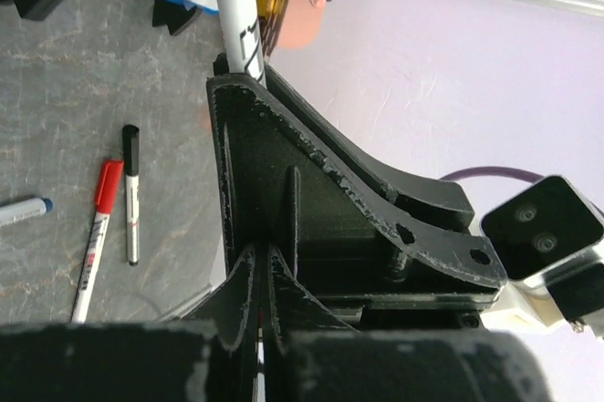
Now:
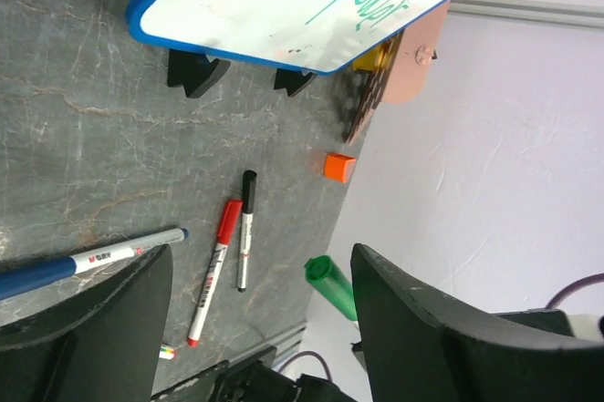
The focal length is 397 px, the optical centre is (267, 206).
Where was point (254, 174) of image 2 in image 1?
[135, 129]
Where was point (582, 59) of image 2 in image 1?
[455, 17]
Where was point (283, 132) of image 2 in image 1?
[168, 81]
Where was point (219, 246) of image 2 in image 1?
[99, 216]
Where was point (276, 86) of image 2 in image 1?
[155, 22]
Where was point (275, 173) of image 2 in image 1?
[163, 129]
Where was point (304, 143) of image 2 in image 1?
[194, 95]
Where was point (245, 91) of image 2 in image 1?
[115, 25]
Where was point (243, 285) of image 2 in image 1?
[134, 258]
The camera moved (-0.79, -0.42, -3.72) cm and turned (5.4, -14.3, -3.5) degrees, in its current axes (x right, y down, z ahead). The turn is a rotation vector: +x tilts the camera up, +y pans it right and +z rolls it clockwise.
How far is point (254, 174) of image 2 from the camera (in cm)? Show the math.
Same point in image 1: (135, 129)
Lens distortion: small
Without the rotation = (135, 129) rotated by (-5.4, 14.3, 3.5) degrees = (243, 166)
Parallax in x = 243 - 254 = -11 px
Pixels from centre = 243 - 267 = -24 px
Depth = (focal length * move right - pixels from centre * move ahead) / parallax = (397 * (-0.79) - (-24) * (-3.72)) / (-11) = (-313.63 - 89.28) / (-11) = -402.91 / (-11) = 36.6 cm
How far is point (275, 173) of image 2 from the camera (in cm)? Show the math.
Same point in image 1: (163, 129)
Lens distortion: small
Without the rotation = (163, 129) rotated by (-5.4, 14.3, 3.5) degrees = (269, 166)
Parallax in y = 166 - 173 = -7 px, too small to triangulate
Depth by eye: about 43.6 cm
